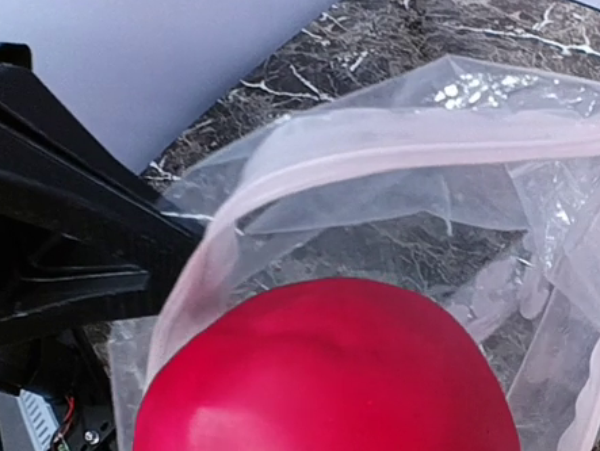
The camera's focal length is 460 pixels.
(1) what's the real distance the red ball seen at (324,423) to the spot at (570,2)
Solution: 629mm.
(2) how far away is the red ball seen at (324,423) from the camera in this shot
Solution: 62mm.
(3) At what distance from the camera does the spot at (443,10) appear?
Solution: 547mm.
(4) How far away from the viewer does the spot at (259,305) sit?
Solution: 84mm.
(5) What's the camera depth reading for the spot at (365,6)?
Solution: 605mm.
